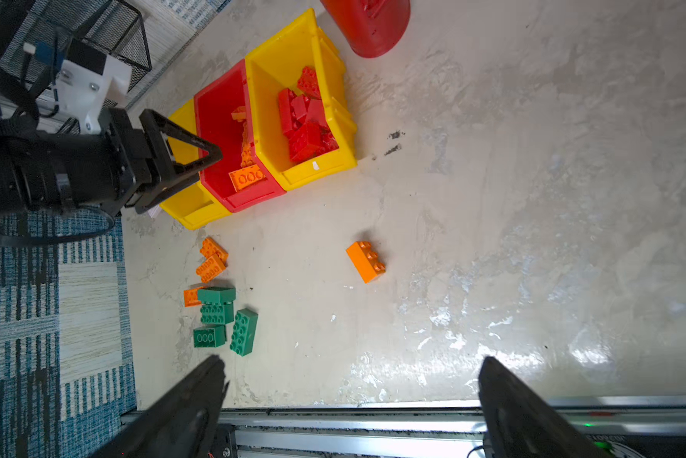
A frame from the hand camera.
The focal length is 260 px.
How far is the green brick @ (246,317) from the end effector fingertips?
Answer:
The fingertips are 38.9 cm from the green brick @ (246,317).
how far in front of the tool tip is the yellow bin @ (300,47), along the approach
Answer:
That'd be 36.3 cm.
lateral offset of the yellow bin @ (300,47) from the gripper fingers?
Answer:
6.6 cm left.
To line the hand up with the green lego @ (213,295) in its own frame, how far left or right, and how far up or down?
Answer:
The sideways and vertical offset from the gripper's axis to the green lego @ (213,295) is 23.7 cm left and 21.4 cm down.
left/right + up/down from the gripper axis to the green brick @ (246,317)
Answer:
Aligning the claw with the green brick @ (246,317) in the gripper frame takes 17.1 cm left and 23.0 cm down.
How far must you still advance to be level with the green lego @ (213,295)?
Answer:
The green lego @ (213,295): 29.7 cm.
